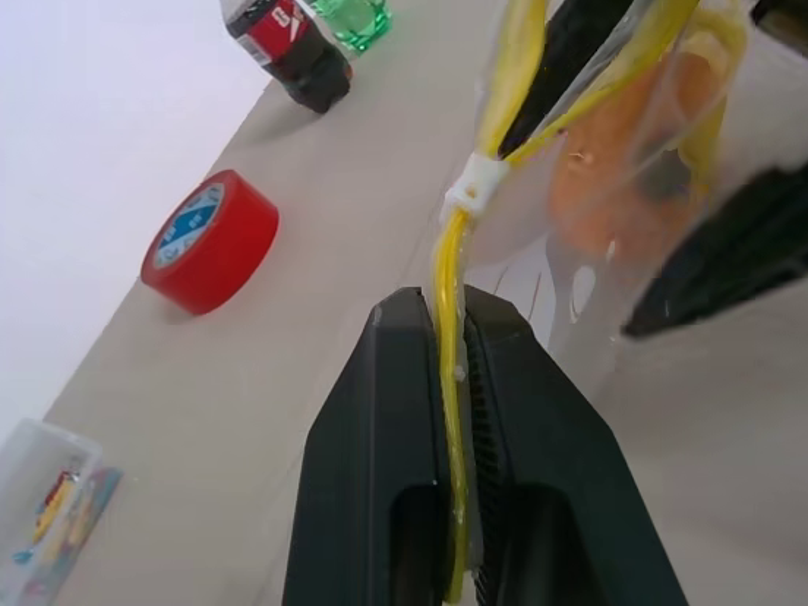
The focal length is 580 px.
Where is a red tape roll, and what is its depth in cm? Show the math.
Position in the image: (215, 239)
Edge pixels: (168, 296), (256, 191)
Size in pixels = sqrt((256 - 168)**2 + (296 - 191)**2) = 137 px
Real size ~ 9.8 cm
Depth = focal length * real size / size in pixels = 580 * 9.8 / 137 = 41.5 cm
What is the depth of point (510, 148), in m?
0.090
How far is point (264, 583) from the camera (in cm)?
22.9
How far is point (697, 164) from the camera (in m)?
0.179
